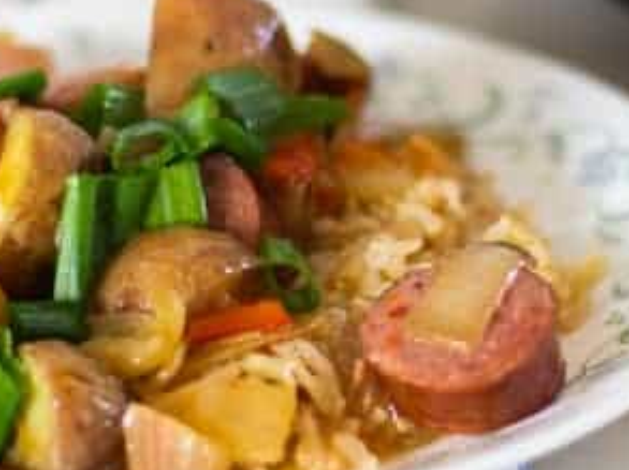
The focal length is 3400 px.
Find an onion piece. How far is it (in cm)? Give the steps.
Position in the image: (464, 295)
Opposite edges: (423, 338), (507, 245)
Apparent size = sqrt((507 - 423)^2 + (338 - 245)^2) = 125 px
Real size: about 2.5 cm
Depth = focal length * real size / apparent size = 3400 * 2.5 / 125 = 68.0 cm
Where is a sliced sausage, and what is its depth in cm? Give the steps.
Position in the image: (473, 370)
Opposite edges: (368, 359), (561, 357)
Apparent size = sqrt((561 - 368)^2 + (359 - 357)^2) = 193 px
Real size: about 3.8 cm
Depth = focal length * real size / apparent size = 3400 * 3.8 / 193 = 66.9 cm
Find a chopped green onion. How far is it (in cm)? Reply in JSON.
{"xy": [3, 391], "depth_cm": 65.0}
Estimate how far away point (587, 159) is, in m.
0.77
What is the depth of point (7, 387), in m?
0.65
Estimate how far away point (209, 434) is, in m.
0.65
